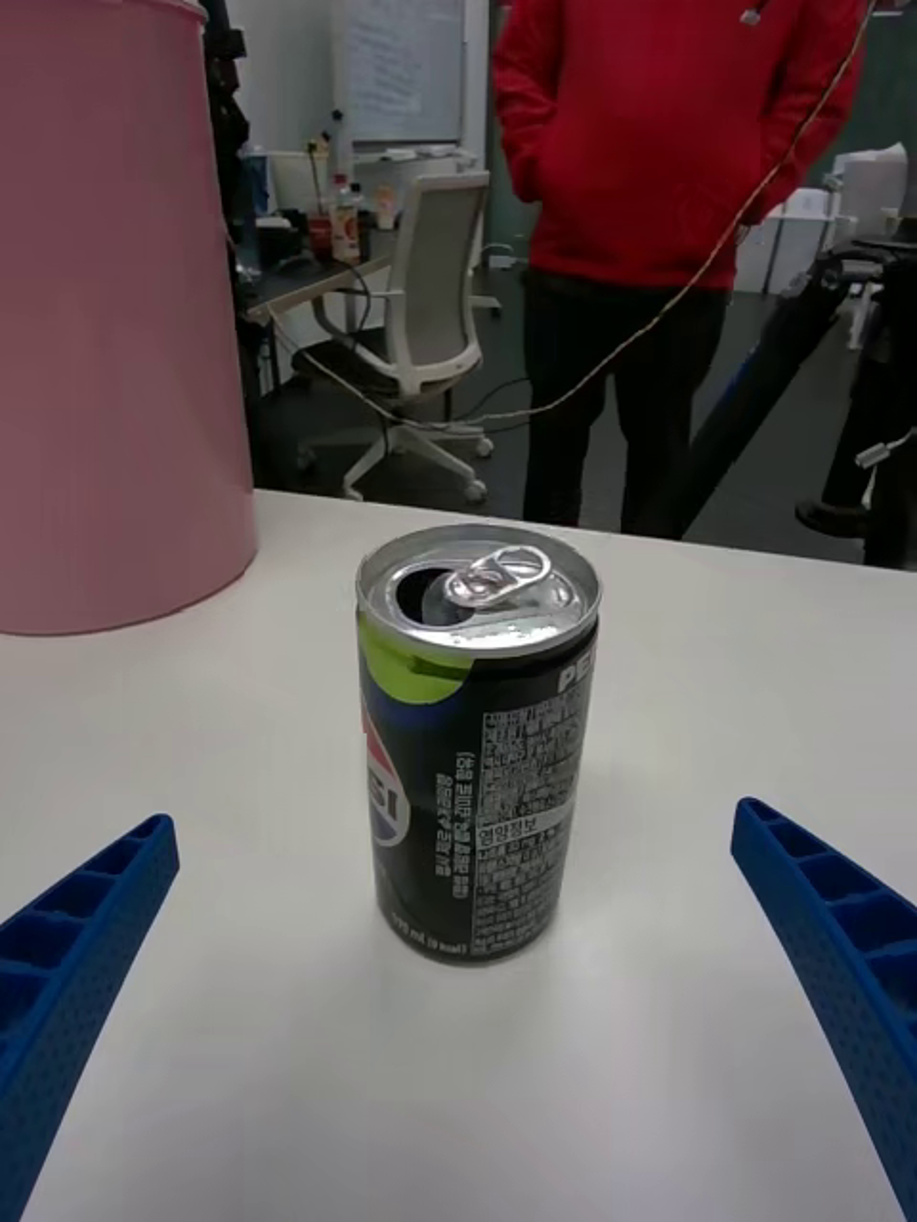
At full length, the can measures close to 0.114 metres.
